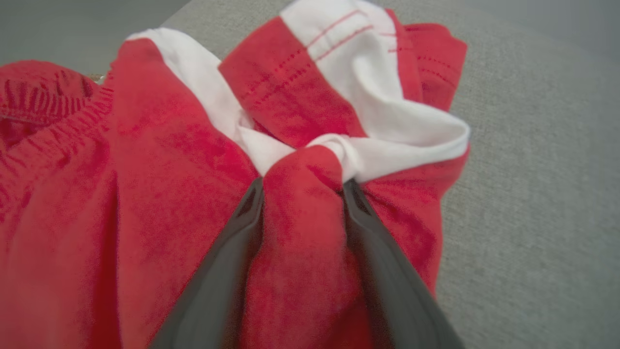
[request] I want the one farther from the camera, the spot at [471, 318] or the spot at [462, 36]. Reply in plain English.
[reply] Out of the spot at [471, 318] and the spot at [462, 36], the one further from the camera is the spot at [462, 36].
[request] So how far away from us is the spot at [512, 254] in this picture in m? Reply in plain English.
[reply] The spot at [512, 254] lies at roughly 0.084 metres from the camera.
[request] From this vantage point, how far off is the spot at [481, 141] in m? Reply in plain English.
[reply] The spot at [481, 141] appears at a camera distance of 0.102 metres.
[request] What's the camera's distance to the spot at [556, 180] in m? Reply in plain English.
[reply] The range from the camera to the spot at [556, 180] is 0.095 metres.
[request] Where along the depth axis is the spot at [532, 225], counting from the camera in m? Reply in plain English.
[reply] The camera sees the spot at [532, 225] at a depth of 0.088 metres.
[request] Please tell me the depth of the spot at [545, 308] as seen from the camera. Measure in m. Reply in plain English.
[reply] Looking through the camera, the spot at [545, 308] is about 0.077 metres away.
